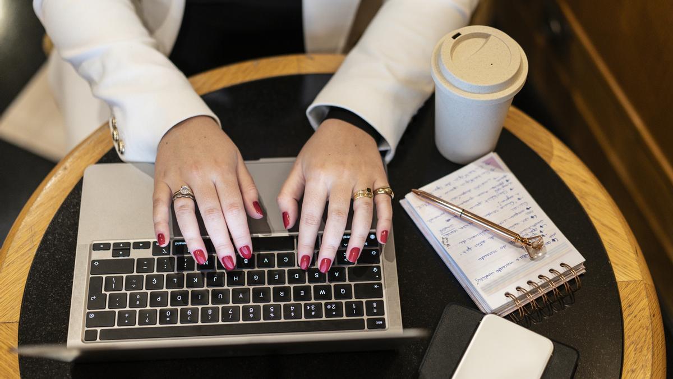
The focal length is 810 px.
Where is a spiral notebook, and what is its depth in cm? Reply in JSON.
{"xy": [488, 251], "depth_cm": 76.6}
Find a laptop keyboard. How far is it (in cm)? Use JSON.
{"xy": [228, 297], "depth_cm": 72.9}
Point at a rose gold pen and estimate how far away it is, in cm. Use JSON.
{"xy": [491, 225], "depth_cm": 77.1}
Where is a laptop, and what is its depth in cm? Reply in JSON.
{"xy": [212, 295], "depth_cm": 73.1}
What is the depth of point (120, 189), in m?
0.793
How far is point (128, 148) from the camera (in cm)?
81.4
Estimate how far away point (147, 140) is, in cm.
80.8
